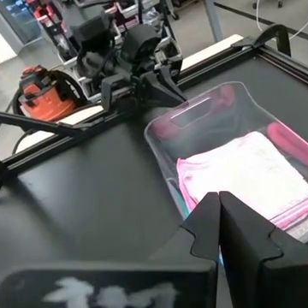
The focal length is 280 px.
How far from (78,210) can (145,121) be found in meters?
0.26

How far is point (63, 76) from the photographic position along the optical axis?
272.3 cm

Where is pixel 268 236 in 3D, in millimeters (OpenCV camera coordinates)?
(28, 20, 65)

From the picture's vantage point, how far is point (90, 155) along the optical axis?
65.5cm

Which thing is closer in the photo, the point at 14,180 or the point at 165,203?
the point at 165,203

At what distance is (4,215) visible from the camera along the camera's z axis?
0.63 m

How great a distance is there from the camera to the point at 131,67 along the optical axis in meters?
0.46

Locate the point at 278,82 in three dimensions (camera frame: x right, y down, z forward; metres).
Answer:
(0.262, -0.151, 0.555)

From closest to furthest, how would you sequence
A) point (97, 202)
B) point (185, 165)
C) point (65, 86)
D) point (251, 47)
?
point (185, 165)
point (97, 202)
point (251, 47)
point (65, 86)

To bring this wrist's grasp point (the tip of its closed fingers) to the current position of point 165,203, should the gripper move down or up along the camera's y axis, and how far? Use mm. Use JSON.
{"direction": "down", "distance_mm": 62}

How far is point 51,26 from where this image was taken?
83.94 inches

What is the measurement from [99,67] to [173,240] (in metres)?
0.46

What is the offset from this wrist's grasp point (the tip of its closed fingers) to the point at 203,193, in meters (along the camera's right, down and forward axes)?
(0.040, 0.031, 0.243)

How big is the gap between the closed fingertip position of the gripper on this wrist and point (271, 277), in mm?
56

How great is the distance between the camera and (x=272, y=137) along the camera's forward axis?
1.259 feet

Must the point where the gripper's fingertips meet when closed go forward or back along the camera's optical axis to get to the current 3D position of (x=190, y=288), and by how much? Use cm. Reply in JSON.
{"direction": "back", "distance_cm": 7.2}

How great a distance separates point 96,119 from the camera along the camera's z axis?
2.451 feet

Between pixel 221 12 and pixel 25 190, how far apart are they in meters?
3.69

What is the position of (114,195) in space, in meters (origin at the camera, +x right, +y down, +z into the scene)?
(-0.070, 0.076, 0.519)

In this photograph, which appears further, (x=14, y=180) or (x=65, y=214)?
(x=14, y=180)

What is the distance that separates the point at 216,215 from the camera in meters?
0.08

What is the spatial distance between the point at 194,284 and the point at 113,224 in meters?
0.45

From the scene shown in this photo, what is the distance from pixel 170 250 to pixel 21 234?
1.857ft

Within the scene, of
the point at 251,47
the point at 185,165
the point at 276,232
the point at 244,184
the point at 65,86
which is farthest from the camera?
the point at 65,86

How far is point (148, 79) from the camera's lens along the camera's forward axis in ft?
1.47

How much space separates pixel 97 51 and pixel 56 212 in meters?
0.31

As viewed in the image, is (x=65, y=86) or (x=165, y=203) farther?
(x=65, y=86)
